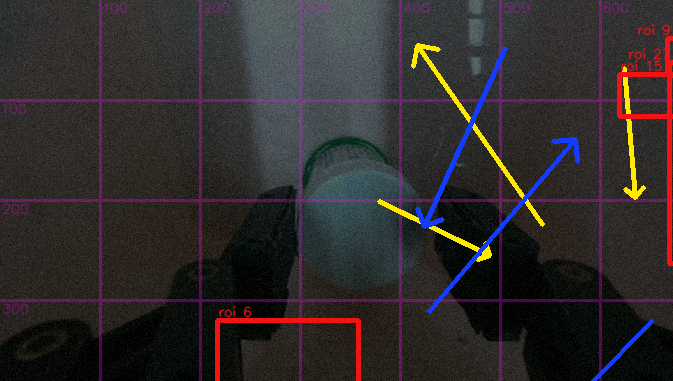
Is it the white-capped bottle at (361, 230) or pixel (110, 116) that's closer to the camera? white-capped bottle at (361, 230)
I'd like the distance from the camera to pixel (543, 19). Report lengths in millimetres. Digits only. 134
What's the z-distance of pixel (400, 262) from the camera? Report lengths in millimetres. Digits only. 85
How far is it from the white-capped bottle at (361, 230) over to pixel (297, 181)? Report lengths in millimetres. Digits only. 78
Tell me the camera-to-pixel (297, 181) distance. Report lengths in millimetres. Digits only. 155
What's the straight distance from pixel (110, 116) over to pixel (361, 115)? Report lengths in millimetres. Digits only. 103
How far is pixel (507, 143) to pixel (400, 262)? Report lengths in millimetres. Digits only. 98
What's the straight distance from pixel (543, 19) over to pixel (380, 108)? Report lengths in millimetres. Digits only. 71
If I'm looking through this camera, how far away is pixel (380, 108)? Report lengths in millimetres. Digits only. 145
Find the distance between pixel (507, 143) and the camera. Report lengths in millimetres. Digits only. 153
